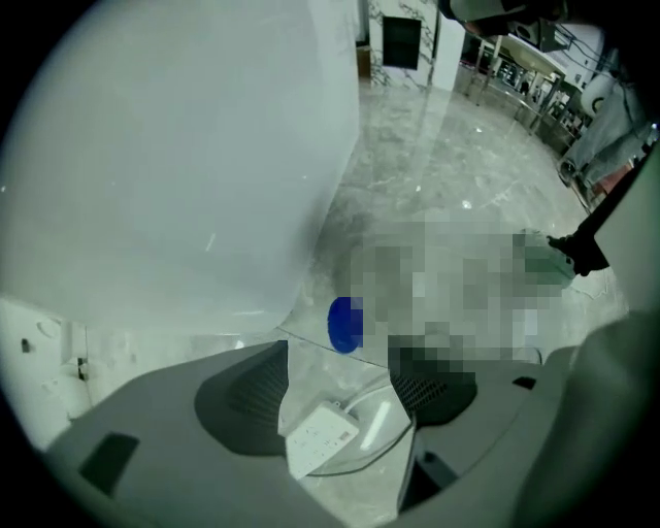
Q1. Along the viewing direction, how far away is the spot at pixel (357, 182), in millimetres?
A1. 428 mm.

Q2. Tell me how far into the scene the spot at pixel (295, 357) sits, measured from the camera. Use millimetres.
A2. 281 mm.

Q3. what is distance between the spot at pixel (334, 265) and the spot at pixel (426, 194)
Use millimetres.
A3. 341 mm.

